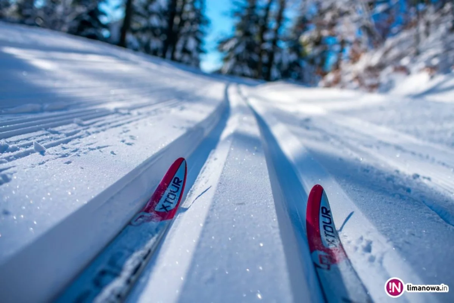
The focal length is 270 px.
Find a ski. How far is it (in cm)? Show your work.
Location: (130, 245)
Edges: (82, 302), (186, 166)
Size in pixels = √((186 - 82)² + (302 - 166)²) = 171 px
Actual size ≈ 21.2 cm
Depth = focal length × actual size / size in pixels = 270 × 21.2 / 171 = 33.5 cm
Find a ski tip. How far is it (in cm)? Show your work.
Location: (165, 195)
Edges: (138, 225), (185, 160)
Size in pixels = √((185 - 138)² + (225 - 160)²) = 80 px
Actual size ≈ 12.9 cm
Depth = focal length × actual size / size in pixels = 270 × 12.9 / 80 = 43.5 cm
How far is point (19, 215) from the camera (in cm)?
30.9
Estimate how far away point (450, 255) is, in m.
0.35
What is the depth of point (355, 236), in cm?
39.1
